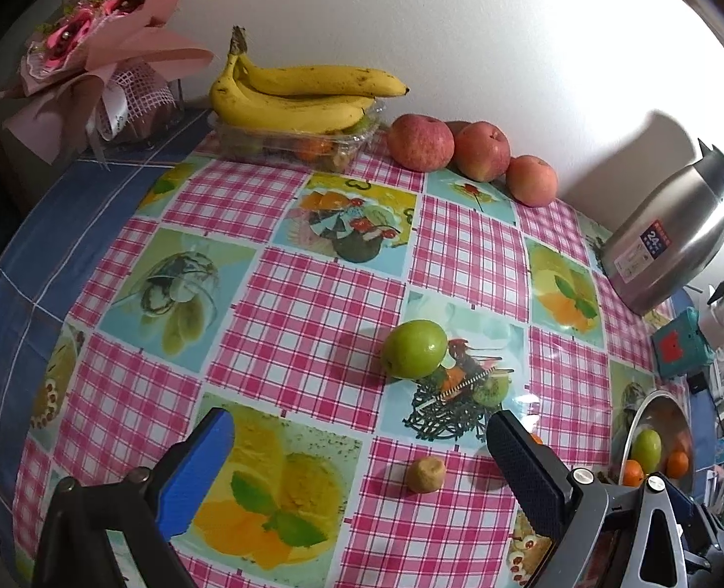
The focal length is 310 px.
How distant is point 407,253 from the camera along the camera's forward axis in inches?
10.57

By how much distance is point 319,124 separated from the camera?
272 millimetres

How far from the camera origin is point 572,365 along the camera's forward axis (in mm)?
239

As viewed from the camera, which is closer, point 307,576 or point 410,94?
point 307,576

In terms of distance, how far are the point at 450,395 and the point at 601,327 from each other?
22.3 cm

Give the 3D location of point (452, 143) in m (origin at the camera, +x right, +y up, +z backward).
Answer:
(0.106, 0.179, -0.316)

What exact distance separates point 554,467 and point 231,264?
25.0 centimetres

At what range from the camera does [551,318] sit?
10.29 inches

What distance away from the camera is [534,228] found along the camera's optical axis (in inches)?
12.97

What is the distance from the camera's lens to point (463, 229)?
0.297m

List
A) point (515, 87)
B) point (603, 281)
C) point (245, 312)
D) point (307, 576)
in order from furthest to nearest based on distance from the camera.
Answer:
point (603, 281) > point (515, 87) > point (245, 312) > point (307, 576)

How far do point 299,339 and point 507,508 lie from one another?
207 millimetres

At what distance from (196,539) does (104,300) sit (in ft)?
0.694

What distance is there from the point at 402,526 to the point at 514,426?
131 millimetres

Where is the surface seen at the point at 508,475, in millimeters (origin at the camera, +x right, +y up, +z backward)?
(51, -60, -81)

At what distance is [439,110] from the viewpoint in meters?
0.345

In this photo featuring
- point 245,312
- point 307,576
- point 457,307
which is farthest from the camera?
point 457,307

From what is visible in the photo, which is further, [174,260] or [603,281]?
[603,281]

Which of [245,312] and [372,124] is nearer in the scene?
[245,312]

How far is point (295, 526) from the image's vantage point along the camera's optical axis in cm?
14.7

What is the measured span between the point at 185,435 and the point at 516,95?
0.495 metres

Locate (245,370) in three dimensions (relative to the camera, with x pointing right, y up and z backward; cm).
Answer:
(-8.1, -5.2, -19.6)

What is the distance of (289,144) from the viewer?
0.288 metres
